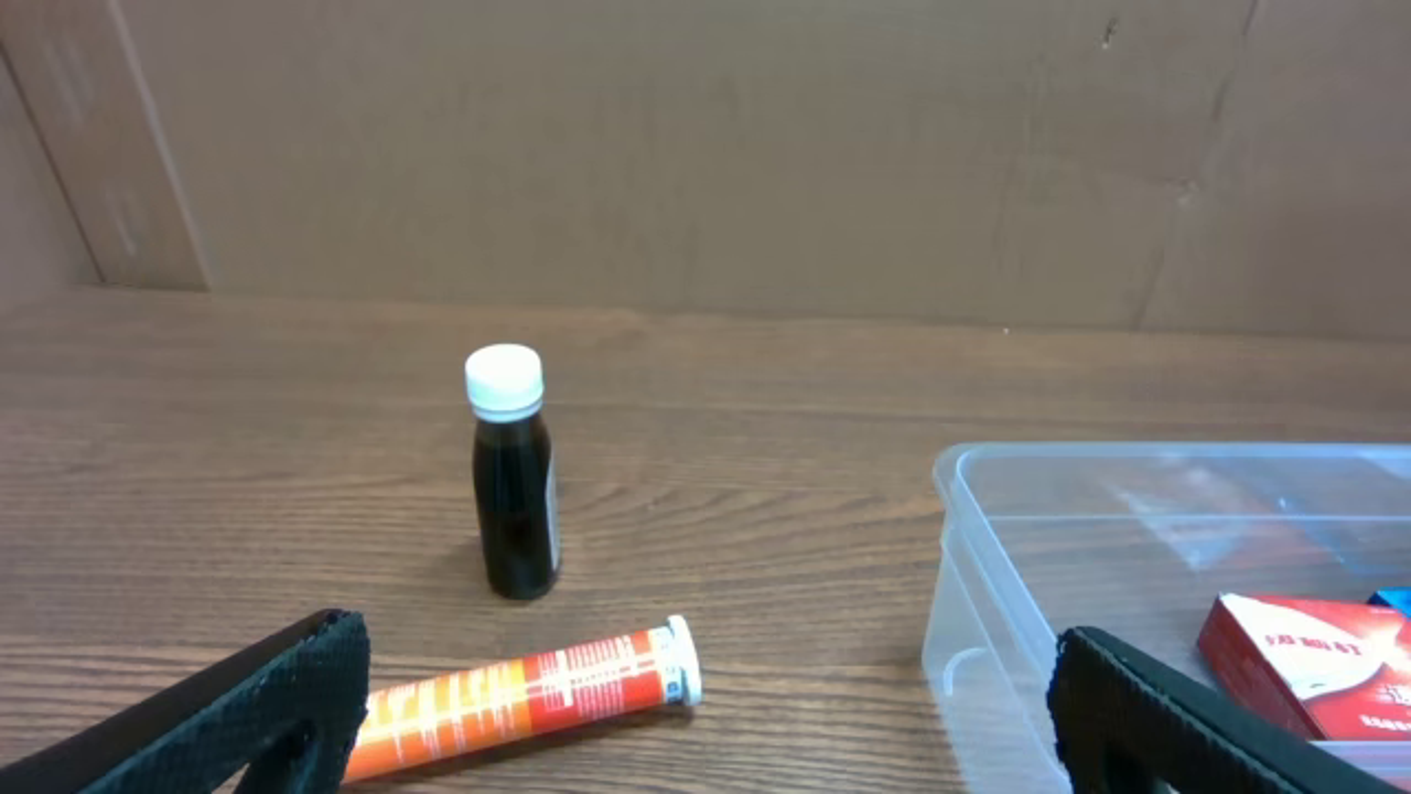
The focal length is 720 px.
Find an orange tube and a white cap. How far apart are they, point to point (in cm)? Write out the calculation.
Orange tube: pixel (464, 713), depth ≈ 24.7 cm
White cap: pixel (501, 365), depth ≈ 28.5 cm
Offset across the image ≈ 12.3 cm
Depth offset = 28.5 − 24.7 = 3.8 cm
Distance = √(offset across the image² + depth offset²) = √(12.3² + 3.8²) = 12.9 cm
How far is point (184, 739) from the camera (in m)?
0.063
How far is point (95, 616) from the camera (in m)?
0.306
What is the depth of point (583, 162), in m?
0.558
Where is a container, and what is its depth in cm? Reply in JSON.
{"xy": [1099, 537], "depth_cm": 28.3}
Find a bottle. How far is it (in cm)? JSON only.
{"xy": [512, 464], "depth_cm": 29.1}
